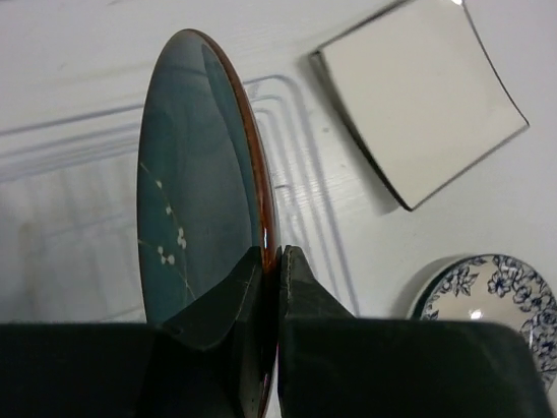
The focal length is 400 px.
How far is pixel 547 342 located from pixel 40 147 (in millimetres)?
632

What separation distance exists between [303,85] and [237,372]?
424mm

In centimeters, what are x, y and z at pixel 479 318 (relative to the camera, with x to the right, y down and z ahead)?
(25.2, 13.7, 48.7)

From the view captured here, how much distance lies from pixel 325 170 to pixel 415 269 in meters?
0.169

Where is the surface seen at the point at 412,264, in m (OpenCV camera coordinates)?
(0.167, 0.070, 0.490)

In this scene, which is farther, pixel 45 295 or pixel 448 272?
pixel 448 272

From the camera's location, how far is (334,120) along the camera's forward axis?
46.9 centimetres

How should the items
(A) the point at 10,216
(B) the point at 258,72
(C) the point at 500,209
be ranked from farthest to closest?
(C) the point at 500,209
(B) the point at 258,72
(A) the point at 10,216

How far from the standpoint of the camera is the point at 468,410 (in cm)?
3.0

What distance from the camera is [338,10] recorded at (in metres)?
0.473

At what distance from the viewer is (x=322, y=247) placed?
0.462 metres

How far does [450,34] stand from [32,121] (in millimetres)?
478

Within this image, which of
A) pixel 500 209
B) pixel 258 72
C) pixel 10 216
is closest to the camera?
pixel 10 216

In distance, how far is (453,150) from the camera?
0.476 m

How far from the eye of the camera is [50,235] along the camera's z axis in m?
0.395

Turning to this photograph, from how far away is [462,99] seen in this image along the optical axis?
1.576 feet

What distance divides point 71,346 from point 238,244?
0.125 metres

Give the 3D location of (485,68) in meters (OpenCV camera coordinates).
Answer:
(0.258, -0.175, 0.487)

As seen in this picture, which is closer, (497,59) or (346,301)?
(346,301)

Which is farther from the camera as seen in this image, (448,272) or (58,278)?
(448,272)

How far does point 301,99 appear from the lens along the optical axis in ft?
1.509

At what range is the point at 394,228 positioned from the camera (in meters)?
0.485

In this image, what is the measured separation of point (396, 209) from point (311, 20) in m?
0.246
